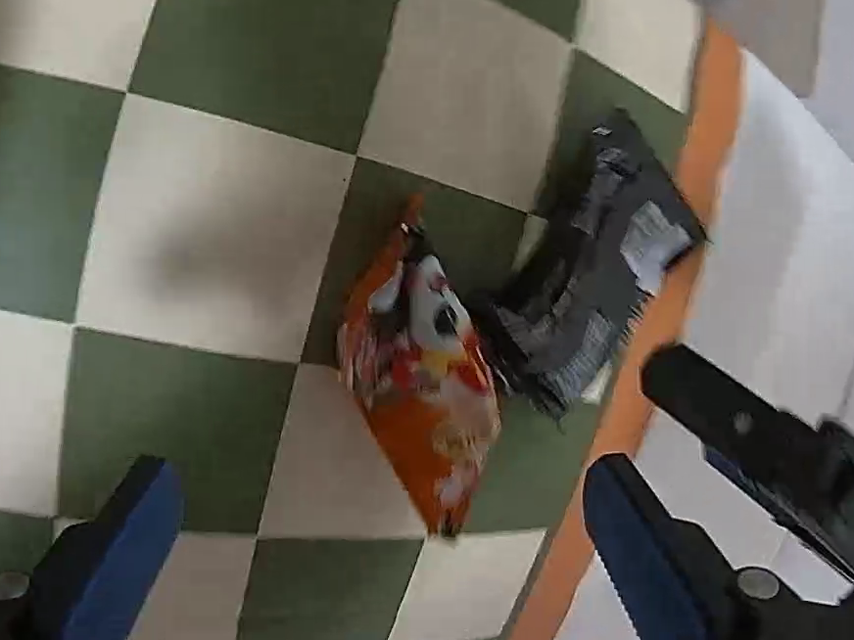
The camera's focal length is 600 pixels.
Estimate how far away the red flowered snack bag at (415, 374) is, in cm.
17.6
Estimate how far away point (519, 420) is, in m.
0.237
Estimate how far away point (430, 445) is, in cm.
16.9
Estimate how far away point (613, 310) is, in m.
0.224
